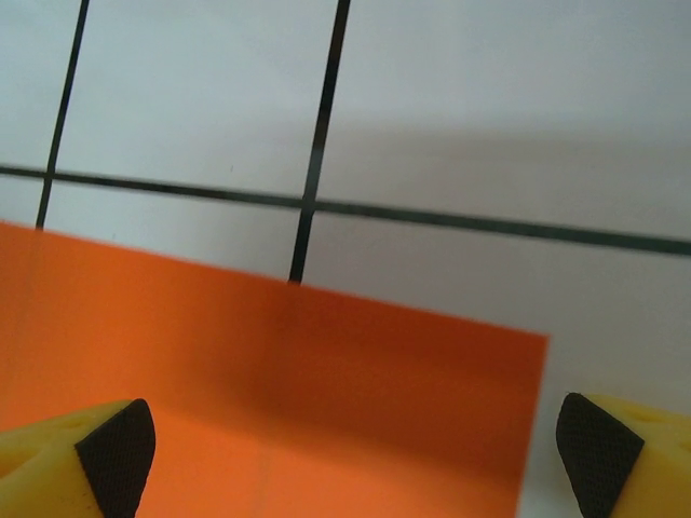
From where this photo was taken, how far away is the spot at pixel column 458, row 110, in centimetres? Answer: That's 11.0 cm.
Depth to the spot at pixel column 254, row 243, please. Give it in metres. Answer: It's 0.123 m away.
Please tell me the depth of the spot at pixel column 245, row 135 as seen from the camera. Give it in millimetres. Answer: Roughly 127 mm from the viewpoint.
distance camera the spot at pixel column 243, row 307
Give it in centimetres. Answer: 12.2 cm.
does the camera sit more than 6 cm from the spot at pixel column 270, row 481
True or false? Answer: True
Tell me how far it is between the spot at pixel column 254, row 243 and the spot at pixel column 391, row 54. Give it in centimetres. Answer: roughly 6.5 cm
